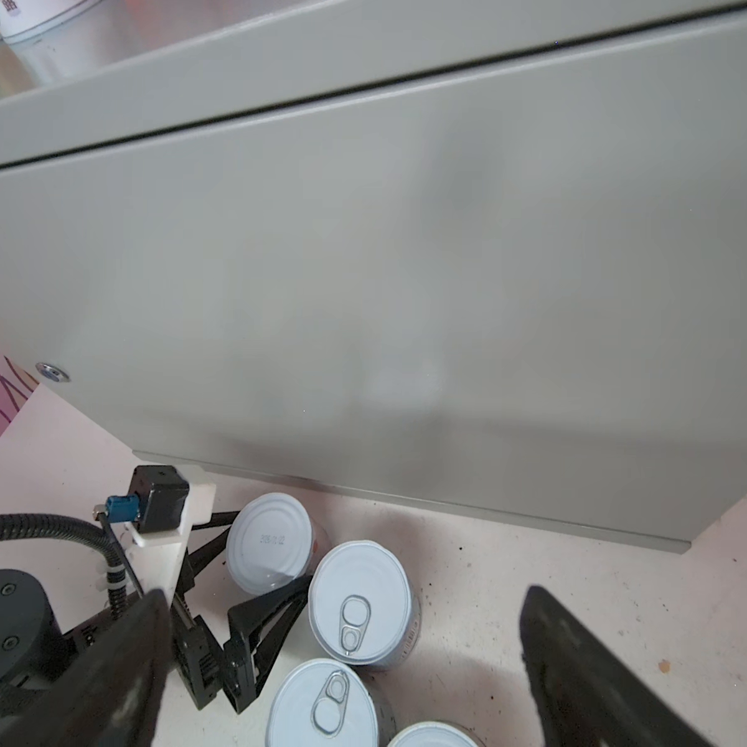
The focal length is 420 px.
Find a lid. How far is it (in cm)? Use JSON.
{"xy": [322, 709], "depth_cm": 26.7}
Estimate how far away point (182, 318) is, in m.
0.238
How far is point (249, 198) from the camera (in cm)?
15.9
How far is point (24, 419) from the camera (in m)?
0.620
